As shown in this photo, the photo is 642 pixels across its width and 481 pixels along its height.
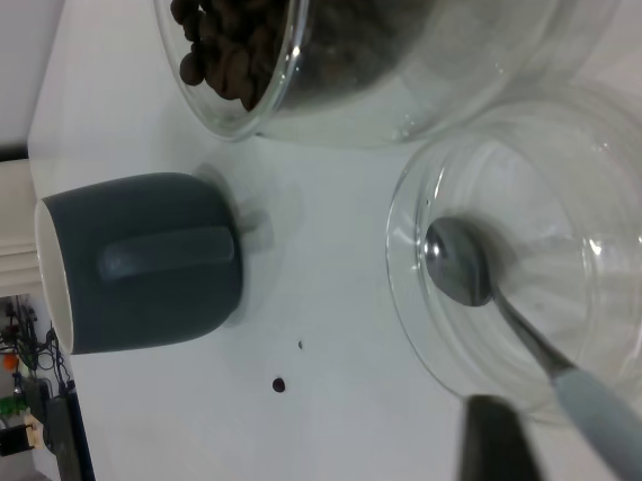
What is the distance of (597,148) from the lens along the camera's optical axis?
0.545 ft

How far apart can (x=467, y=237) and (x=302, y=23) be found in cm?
9.2

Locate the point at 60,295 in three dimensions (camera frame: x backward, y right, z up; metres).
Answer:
(-0.355, -0.135, -0.029)

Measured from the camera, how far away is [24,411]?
211.6cm

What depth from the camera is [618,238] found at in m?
0.164

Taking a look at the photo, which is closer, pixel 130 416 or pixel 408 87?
pixel 408 87

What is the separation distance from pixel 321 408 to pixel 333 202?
99 mm

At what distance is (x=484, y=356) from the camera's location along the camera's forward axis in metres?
0.210

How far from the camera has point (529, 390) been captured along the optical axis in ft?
0.646

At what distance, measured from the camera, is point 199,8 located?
17.5cm

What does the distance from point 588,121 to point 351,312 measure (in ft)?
0.429

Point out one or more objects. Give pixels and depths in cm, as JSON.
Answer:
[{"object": "lid", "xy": [430, 341], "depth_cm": 23.2}, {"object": "spoon", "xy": [522, 319], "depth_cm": 19.5}]

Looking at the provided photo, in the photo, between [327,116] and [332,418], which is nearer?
[327,116]

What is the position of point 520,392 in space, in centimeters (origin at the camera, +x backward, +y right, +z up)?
(-20.0, 5.8, -4.4)

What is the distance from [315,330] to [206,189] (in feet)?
0.337

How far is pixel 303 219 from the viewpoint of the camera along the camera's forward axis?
295mm

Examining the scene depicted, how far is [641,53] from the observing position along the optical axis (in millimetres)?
153

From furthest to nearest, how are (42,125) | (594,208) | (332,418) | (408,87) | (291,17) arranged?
1. (42,125)
2. (332,418)
3. (408,87)
4. (594,208)
5. (291,17)
